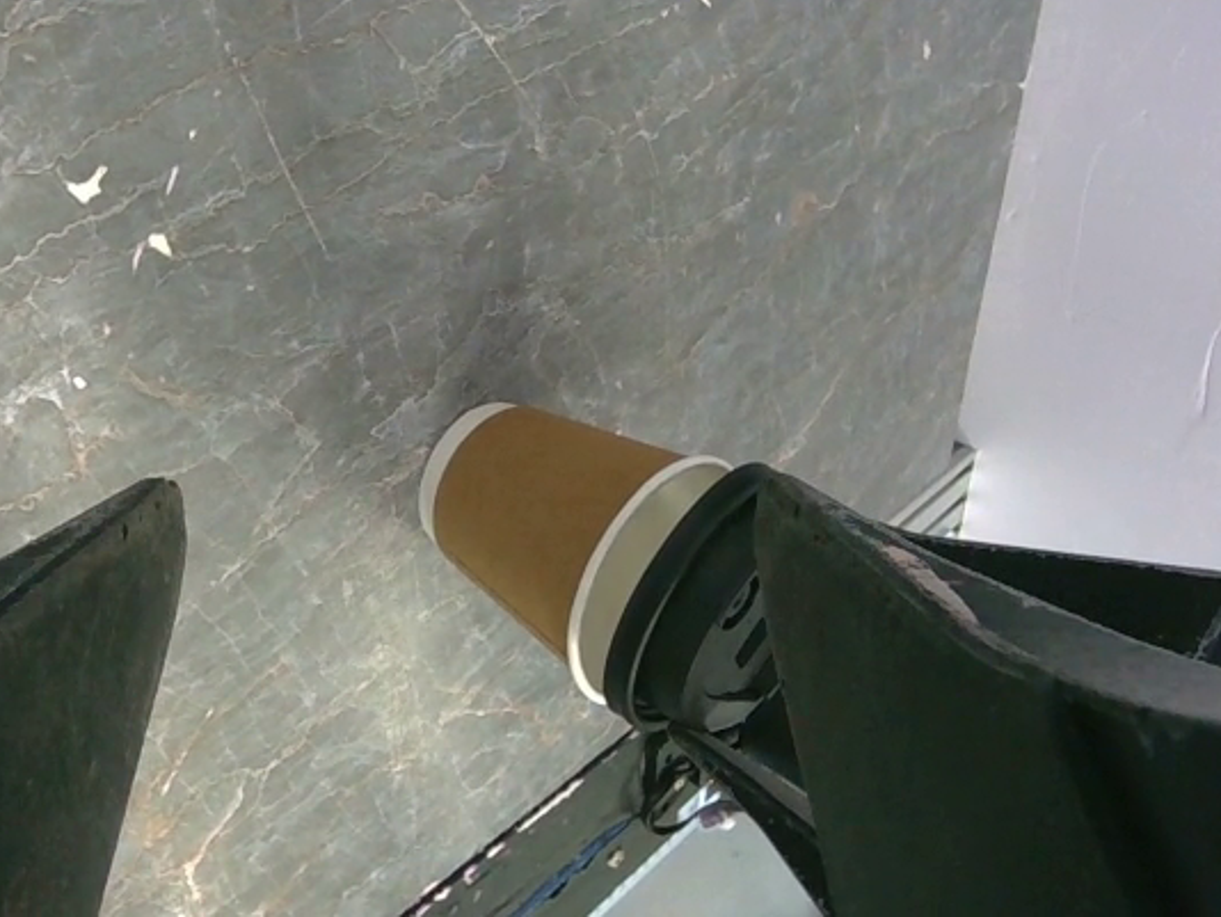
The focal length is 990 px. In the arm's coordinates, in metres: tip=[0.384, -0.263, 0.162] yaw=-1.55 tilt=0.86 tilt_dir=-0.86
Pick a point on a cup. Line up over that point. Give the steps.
Cup: at (559, 499)
Spot straight below the gripper: (79, 285)
Error right in the image: about 0.114 m
Error up in the image: about -0.080 m
Image right, in the arm's axes = (cos(yaw), sin(yaw)) = (cos(-1.55), sin(-1.55)) = (0.021, -1.000)
Image up, in the arm's axes = (-sin(yaw), cos(yaw)) = (1.000, 0.021)
Move = error right * image right + error up * image up = 0.114 * (0.021, -1.000) + (-0.080) * (1.000, 0.021) = (-0.078, -0.116) m
Goal = tip + move = (0.384, -0.263) + (-0.078, -0.116) = (0.306, -0.379) m
Distance to move = sqrt((-0.078)^2 + (-0.116)^2) = 0.140 m
Lined up before moving (within 0.02 m)? 0.140 >= 0.02, so no
